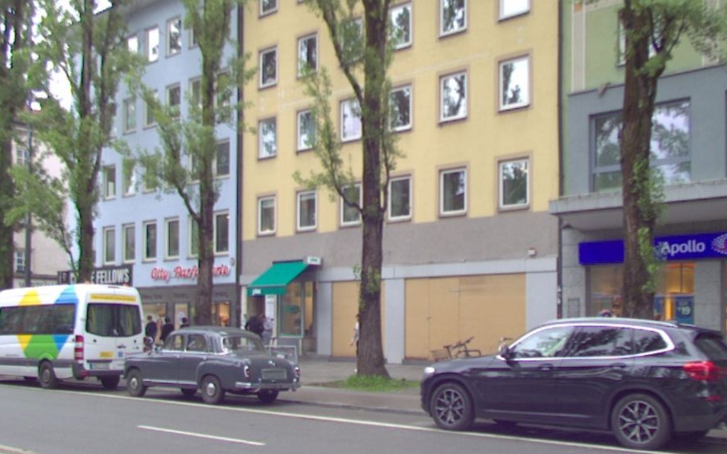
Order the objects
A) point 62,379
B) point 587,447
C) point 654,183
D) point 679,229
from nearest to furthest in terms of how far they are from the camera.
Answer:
point 587,447
point 654,183
point 62,379
point 679,229

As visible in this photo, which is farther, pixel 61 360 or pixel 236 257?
pixel 236 257

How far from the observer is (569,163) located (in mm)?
23509

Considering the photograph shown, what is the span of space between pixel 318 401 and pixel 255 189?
55.7ft

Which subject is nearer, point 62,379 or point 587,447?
point 587,447

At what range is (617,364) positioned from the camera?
1062 cm

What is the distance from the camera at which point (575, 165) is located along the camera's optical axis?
23.4m

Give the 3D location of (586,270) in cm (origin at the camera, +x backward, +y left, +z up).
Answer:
(-2291, -621, -119)

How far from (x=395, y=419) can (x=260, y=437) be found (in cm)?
325

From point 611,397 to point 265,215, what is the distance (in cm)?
2364

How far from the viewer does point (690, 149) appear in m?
21.3

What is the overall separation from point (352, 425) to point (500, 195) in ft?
45.3

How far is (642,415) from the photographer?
1019 centimetres

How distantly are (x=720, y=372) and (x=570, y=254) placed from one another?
43.6 ft

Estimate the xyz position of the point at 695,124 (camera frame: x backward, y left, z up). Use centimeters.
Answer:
(-2130, -844, 250)

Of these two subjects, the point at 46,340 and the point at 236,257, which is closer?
the point at 46,340

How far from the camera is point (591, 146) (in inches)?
915

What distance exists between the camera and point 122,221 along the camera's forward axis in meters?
38.7

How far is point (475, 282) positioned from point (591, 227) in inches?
163

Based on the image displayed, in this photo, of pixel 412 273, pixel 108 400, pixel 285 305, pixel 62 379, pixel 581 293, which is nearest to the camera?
pixel 108 400

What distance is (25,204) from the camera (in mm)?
28397

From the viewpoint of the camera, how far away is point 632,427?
33.5ft

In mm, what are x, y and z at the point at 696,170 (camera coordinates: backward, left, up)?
(-21146, -8438, 1353)
